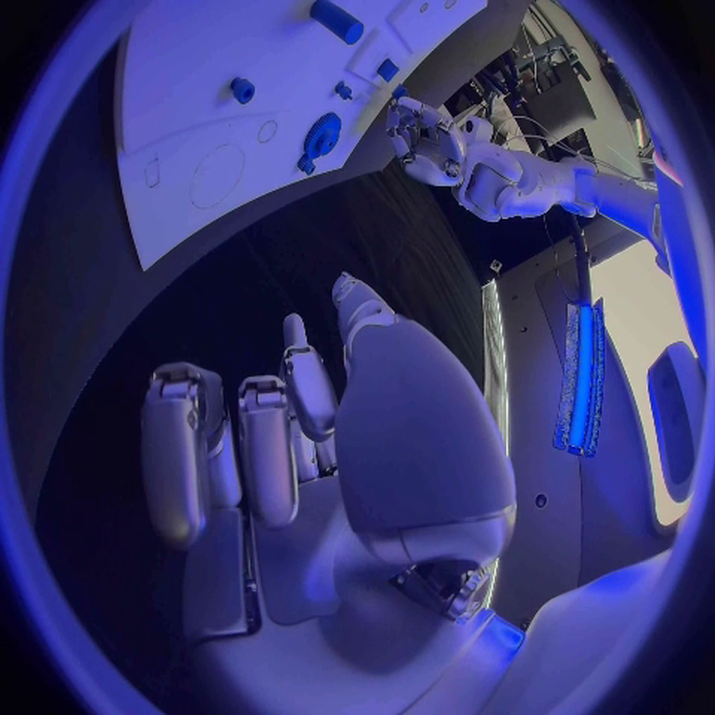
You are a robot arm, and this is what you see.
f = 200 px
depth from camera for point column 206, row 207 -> Approximately 158 mm.
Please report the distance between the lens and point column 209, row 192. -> Roughly 147 mm.
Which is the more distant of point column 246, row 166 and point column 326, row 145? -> My answer is point column 326, row 145.
